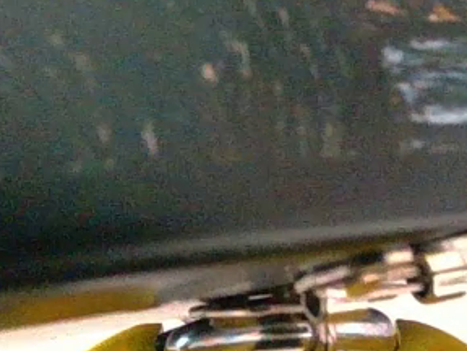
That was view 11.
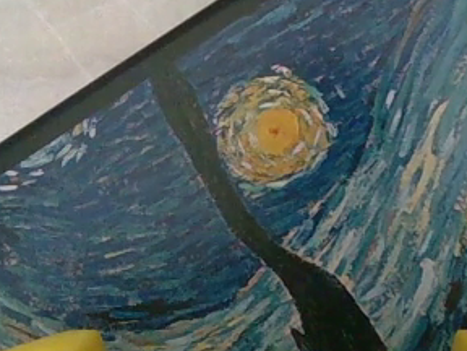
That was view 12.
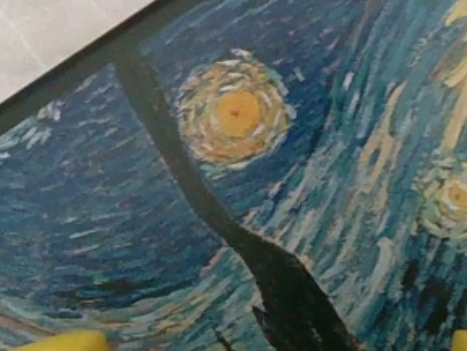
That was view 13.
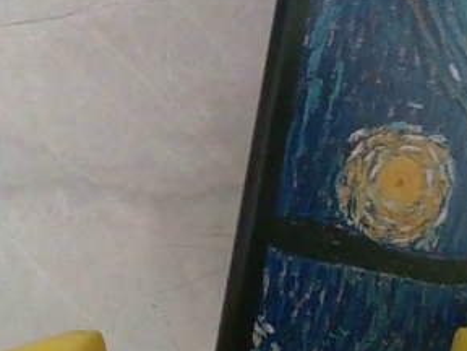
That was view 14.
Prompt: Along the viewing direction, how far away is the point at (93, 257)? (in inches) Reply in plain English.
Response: Estimated at 7.1 in.

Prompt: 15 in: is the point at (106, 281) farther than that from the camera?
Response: No

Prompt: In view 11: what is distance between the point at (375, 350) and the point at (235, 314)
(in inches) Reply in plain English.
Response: It's about 0.8 in.

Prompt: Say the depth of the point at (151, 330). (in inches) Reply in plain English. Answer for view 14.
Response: Estimated at 7.1 in.

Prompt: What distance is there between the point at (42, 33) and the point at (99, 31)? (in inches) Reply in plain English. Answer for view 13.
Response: Straight line: 0.7 in.

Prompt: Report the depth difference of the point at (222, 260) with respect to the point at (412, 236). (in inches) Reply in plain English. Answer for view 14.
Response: Close to 3.5 in.

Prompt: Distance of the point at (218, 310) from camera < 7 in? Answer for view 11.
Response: Yes

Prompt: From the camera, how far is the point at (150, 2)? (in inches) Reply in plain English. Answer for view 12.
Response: Somewhere near 7.2 in.

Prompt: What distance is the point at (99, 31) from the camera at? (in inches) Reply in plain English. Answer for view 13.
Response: 7.2 in or so.

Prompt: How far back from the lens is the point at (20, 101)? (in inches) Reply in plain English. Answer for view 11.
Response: The depth is 2.0 in.

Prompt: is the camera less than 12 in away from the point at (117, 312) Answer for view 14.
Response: Yes

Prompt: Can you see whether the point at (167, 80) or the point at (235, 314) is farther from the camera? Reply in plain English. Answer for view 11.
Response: The point at (235, 314) is the farther one.

